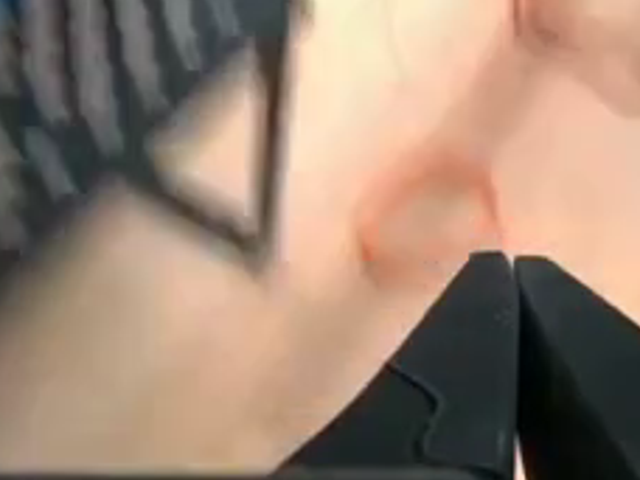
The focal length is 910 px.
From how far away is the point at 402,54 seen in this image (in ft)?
1.397

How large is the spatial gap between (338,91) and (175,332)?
0.445 ft

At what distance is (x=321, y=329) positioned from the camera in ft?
1.129

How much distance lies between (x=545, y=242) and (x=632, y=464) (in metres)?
0.323

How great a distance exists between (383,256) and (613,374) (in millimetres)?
292

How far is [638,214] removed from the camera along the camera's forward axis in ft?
1.270

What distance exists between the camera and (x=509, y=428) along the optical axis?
0.222 feet

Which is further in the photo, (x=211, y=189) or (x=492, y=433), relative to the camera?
(x=211, y=189)

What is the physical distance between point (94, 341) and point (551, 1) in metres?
0.283

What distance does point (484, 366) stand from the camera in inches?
2.99

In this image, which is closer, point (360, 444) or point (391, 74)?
point (360, 444)

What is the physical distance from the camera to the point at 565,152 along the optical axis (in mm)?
402

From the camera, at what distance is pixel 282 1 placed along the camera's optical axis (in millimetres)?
243

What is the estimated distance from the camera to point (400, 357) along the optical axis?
79mm

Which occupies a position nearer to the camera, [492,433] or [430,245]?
[492,433]

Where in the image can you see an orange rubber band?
(425, 217)

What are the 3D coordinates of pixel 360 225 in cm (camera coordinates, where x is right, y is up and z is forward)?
(1.7, 0.6, 37.1)

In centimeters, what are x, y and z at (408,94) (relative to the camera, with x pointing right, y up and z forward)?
(4.1, 6.7, 41.2)
